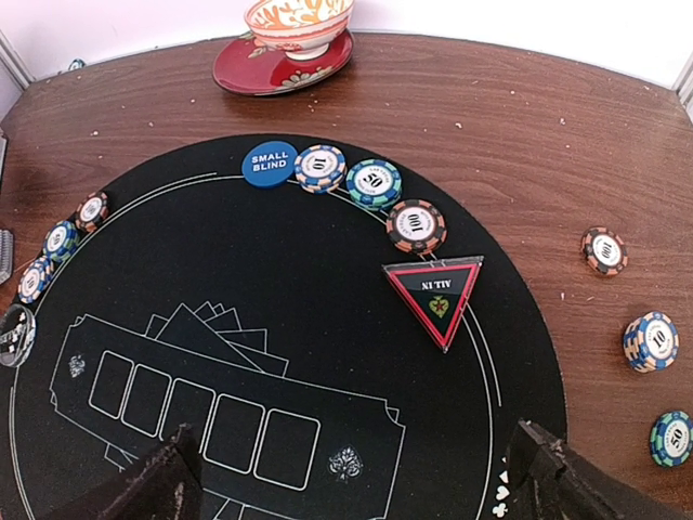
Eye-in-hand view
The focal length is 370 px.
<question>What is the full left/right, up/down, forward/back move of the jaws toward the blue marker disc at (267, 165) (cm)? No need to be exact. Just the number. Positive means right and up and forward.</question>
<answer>(-7, 4, 23)</answer>
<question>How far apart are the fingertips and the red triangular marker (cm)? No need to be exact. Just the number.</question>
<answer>15</answer>
